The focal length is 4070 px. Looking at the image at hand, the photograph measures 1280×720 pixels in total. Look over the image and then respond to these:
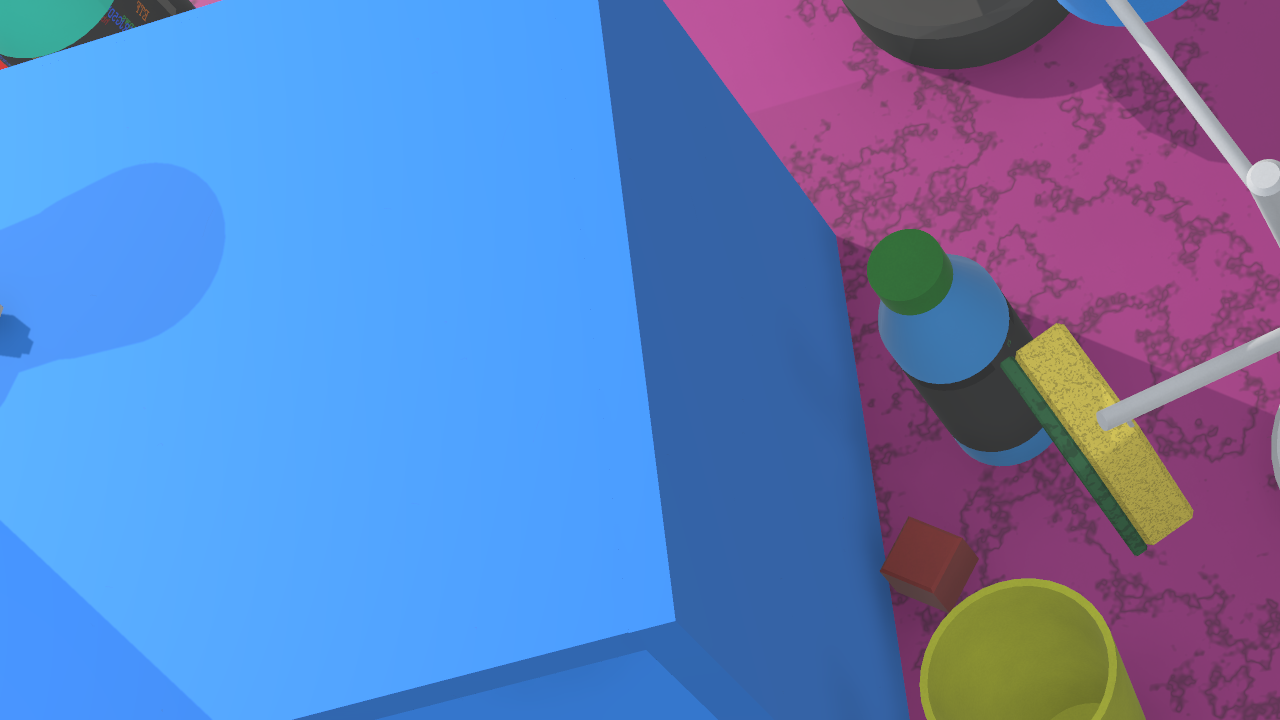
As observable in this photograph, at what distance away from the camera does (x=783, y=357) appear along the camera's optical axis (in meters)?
1.565

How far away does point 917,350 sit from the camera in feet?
5.082

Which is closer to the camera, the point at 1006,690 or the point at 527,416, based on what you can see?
the point at 527,416

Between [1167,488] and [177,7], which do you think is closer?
[1167,488]

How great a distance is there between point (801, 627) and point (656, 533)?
151 mm

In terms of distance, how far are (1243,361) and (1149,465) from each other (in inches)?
2.11

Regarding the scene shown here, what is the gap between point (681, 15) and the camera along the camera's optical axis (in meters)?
1.782

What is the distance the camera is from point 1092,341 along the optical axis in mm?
1644

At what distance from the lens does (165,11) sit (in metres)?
1.741

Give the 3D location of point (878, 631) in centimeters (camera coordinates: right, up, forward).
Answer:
(9.3, -10.6, 159.4)

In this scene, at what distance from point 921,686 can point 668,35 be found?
10.27 inches

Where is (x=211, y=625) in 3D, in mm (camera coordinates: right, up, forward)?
(-147, -91, 1397)

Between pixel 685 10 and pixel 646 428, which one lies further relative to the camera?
pixel 685 10

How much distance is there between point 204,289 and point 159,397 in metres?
0.043

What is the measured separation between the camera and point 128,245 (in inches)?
58.14

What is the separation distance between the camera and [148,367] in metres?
1.451

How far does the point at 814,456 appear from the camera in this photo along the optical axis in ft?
5.152

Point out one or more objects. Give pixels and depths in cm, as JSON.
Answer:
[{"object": "sponge", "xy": [1093, 449], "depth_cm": 145.6}, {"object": "block", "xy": [929, 564], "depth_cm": 160.1}]
